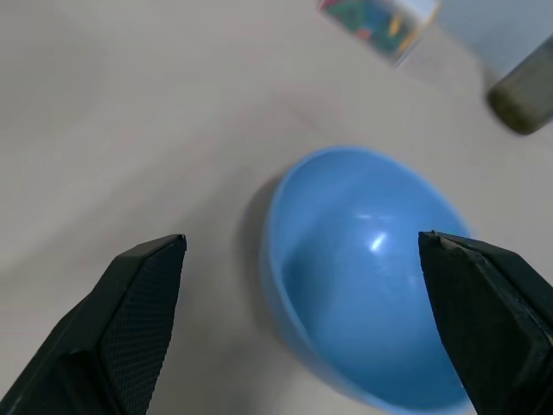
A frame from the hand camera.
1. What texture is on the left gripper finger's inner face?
A fine grid-like texture
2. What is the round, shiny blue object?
It is a blue bowl.
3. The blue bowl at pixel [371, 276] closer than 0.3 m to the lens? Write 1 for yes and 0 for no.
1
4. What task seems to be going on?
Reaching to grasp a bowl
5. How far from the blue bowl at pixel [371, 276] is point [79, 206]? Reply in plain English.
About 0.178 m.
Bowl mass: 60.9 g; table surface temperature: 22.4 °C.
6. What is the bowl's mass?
The bowl's mass is 60.9 g.
